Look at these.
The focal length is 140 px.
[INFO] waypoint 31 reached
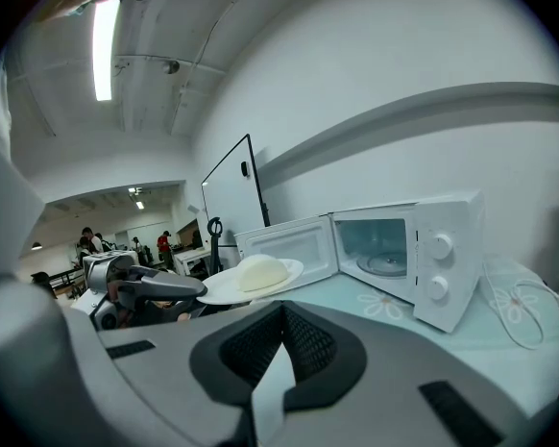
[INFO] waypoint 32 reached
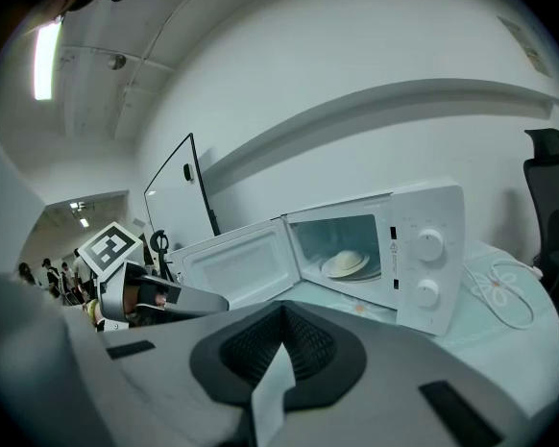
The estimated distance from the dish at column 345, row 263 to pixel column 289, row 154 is 2.5 ft.
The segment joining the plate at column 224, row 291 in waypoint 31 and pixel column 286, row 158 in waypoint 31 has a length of 3.7 ft.
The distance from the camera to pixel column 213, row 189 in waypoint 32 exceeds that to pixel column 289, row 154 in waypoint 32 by 1.1 ft.
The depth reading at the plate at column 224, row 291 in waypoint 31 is 0.6 ft.
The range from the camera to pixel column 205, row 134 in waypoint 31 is 6.5 ft.
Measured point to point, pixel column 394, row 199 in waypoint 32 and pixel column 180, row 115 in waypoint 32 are 5.9 ft apart.
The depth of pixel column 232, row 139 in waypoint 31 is 4.8 ft.
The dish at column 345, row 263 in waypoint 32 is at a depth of 1.3 ft.
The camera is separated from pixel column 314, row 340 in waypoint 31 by 0.2 ft.
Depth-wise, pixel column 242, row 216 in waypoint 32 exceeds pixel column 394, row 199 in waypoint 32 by 3.2 ft.
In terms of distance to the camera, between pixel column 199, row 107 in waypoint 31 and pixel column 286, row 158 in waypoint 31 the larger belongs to pixel column 199, row 107 in waypoint 31.
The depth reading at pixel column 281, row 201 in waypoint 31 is 4.3 ft.
